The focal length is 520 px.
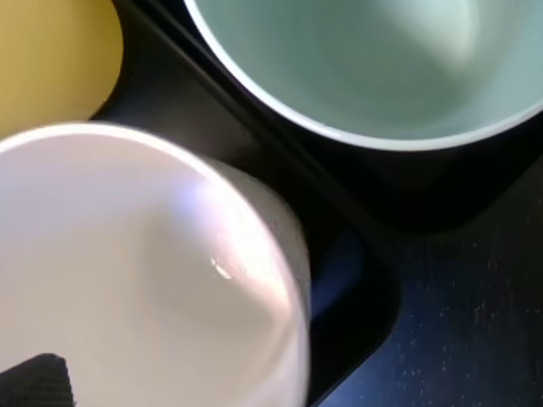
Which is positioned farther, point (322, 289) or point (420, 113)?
point (322, 289)

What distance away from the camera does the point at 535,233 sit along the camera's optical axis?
15.5 cm

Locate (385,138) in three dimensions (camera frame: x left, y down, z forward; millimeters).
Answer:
(-18, -10, 80)

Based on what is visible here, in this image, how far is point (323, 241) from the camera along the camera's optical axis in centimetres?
16.6

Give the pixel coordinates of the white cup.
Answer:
[87, 289]

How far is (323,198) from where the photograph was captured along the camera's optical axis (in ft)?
0.541

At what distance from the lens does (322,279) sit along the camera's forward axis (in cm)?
16.7

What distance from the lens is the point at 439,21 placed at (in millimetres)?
147

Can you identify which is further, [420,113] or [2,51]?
[420,113]

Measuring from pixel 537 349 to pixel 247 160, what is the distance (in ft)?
0.363

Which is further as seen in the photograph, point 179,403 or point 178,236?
point 178,236

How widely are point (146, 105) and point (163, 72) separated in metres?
0.012

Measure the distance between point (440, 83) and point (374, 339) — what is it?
0.083 m

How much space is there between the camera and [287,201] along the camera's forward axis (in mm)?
166

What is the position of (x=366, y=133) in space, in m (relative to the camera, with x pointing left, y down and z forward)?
(-0.015, -0.011, 0.081)

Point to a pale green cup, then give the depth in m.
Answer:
(402,19), 0.149 m

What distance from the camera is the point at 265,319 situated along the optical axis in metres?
0.159

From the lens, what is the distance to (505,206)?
15.6cm

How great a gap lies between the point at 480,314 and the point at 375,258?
38mm
